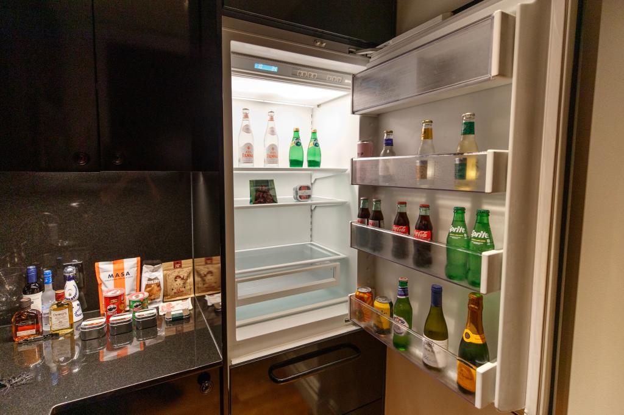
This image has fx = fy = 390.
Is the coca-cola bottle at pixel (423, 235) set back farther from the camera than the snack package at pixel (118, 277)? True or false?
false
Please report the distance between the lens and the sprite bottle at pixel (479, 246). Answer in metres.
0.968 meters
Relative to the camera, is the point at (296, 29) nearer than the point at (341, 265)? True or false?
true
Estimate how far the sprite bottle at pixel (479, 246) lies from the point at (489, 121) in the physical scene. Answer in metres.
0.326 meters
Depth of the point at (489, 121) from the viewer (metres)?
1.004 meters
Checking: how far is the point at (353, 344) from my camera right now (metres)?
1.369 meters
